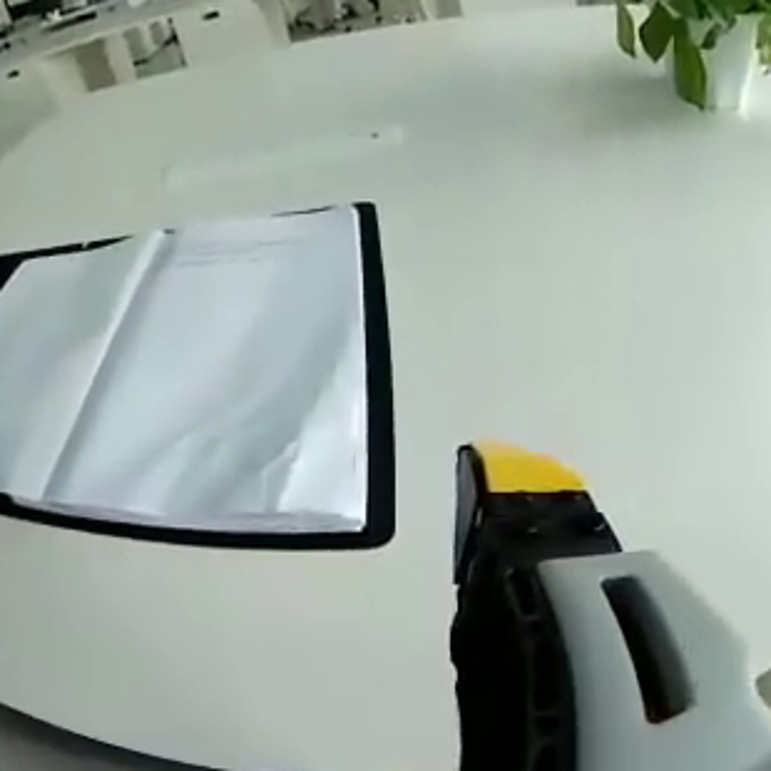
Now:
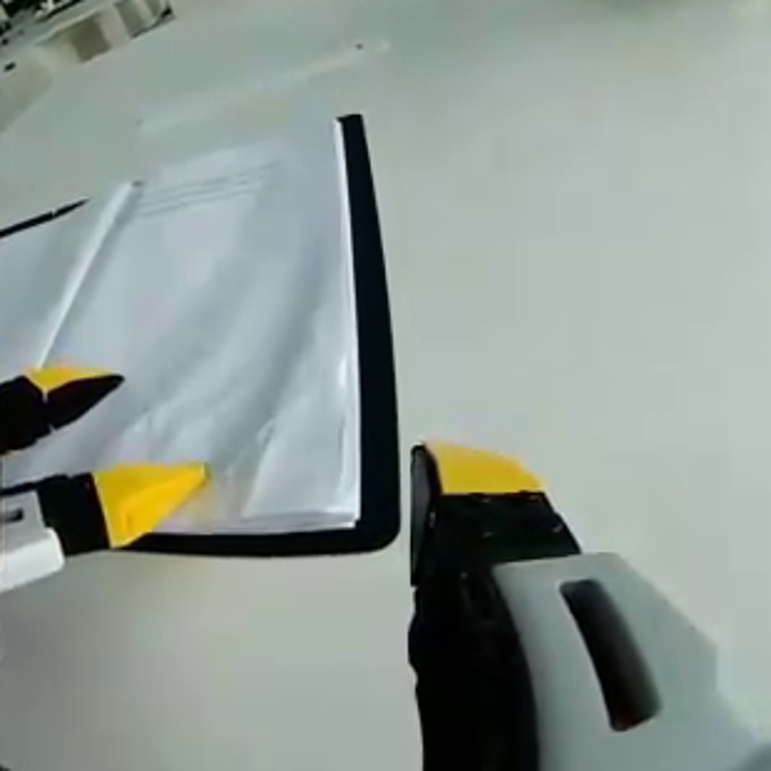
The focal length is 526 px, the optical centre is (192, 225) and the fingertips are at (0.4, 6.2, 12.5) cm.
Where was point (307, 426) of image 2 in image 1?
[326, 450]
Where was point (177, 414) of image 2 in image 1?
[214, 435]
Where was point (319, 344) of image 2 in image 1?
[337, 388]
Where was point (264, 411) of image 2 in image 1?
[290, 436]
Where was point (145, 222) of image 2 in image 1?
[181, 270]
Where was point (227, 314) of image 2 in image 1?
[255, 360]
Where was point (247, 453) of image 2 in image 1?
[277, 466]
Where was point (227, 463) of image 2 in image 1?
[260, 473]
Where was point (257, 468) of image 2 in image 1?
[286, 478]
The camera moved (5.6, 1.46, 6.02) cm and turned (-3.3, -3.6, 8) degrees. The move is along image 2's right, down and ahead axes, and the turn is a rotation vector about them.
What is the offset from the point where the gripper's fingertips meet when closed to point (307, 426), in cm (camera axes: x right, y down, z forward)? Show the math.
In image 1: (326, 450)
Lens distortion: too large to triangulate
Depth ≈ 18.9 cm
Right of the camera ≈ 4.4 cm
Down from the camera ≈ 7.8 cm
Offset = (right, down, depth) − fingertips = (4.4, 7.8, 18.9) − (0.4, 6.2, 12.5) = (4.0, 1.6, 6.4) cm
Would closing now pinch that exact spot? no
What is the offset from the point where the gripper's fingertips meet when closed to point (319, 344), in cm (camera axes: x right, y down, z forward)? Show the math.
In image 1: (337, 388)
Lens distortion: too large to triangulate
Depth ≈ 21.9 cm
Right of the camera ≈ 5.5 cm
Down from the camera ≈ 5.2 cm
Offset = (right, down, depth) − fingertips = (5.5, 5.2, 21.9) − (0.4, 6.2, 12.5) = (5.1, -1.0, 9.4) cm
Would closing now pinch that exact spot? no
